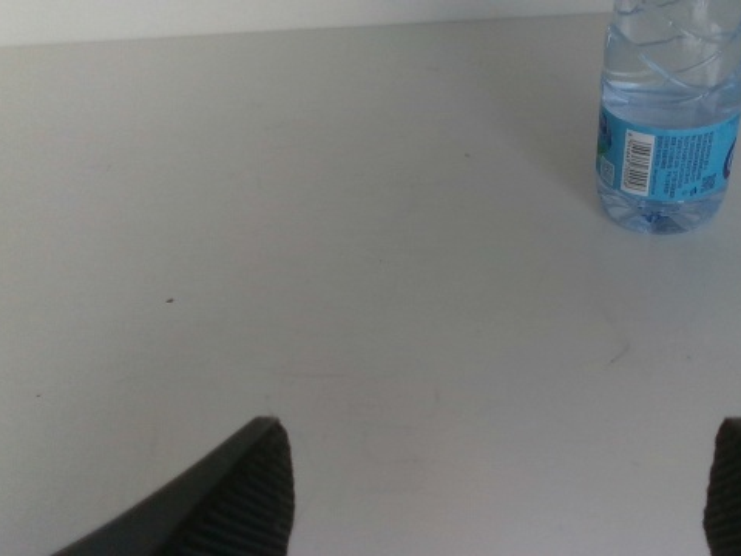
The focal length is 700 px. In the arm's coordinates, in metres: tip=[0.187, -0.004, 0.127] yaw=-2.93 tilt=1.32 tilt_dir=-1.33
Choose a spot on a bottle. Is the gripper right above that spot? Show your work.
Bottle: pixel (675, 68)
Spot straight below the gripper: below the image
Error right in the image ≈ 0.083 m
Error up in the image ≈ 0.219 m
Image right, in the arm's axes = (cos(yaw), sin(yaw)) = (cos(-2.93), sin(-2.93)) = (-0.978, -0.210)
Image up, in the arm's axes = (-sin(yaw), cos(yaw)) = (0.210, -0.978)
Move = error right × image right + error up × image up = 0.083 × (-0.978, -0.210) + 0.219 × (0.210, -0.978) = (-0.035, -0.232) m
Target = tip + move = (0.187, -0.004) + (-0.035, -0.232) = (0.152, -0.236) m
Length of the move = √((-0.035)² + (-0.232)²) = 0.235 m
Lined up (within 0.02 m)? 0.235 ≥ 0.02, so no
